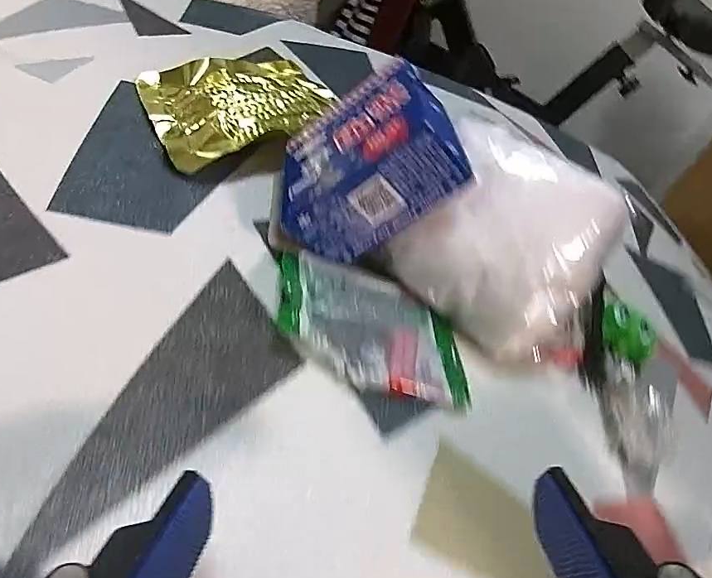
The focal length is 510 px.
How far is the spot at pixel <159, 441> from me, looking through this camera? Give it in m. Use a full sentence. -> The spot at pixel <159, 441> lies at roughly 0.158 meters from the camera.
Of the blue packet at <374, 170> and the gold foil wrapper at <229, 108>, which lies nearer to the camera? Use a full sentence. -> Between the gold foil wrapper at <229, 108> and the blue packet at <374, 170>, the nearer to the camera turns out to be the blue packet.
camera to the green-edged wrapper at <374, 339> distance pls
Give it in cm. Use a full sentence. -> The camera is separated from the green-edged wrapper at <374, 339> by 22.7 centimeters.
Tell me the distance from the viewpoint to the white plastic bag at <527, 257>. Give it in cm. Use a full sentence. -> The range from the camera to the white plastic bag at <527, 257> is 22.8 centimeters.
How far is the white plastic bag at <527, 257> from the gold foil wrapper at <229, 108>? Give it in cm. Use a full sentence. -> A string stretched from the white plastic bag at <527, 257> to the gold foil wrapper at <229, 108> would measure 18.9 centimeters.
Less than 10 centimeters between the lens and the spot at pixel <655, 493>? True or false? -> false
